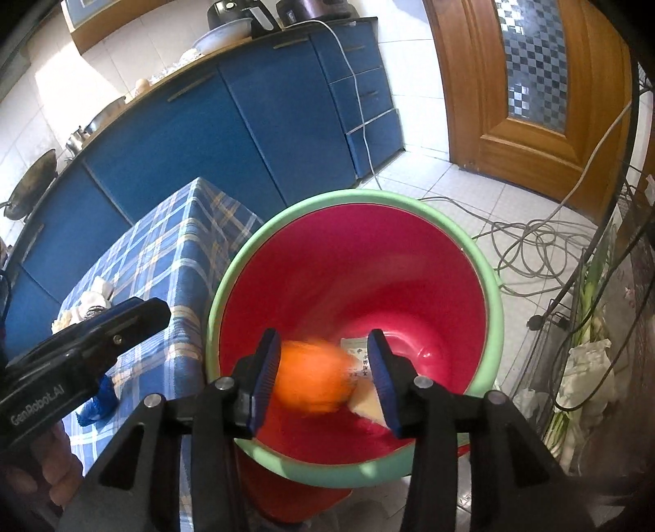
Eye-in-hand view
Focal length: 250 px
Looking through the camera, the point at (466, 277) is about 0.18 m away.
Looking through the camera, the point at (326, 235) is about 0.27 m away.
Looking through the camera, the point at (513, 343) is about 0.53 m away.
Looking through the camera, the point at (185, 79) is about 0.46 m away.
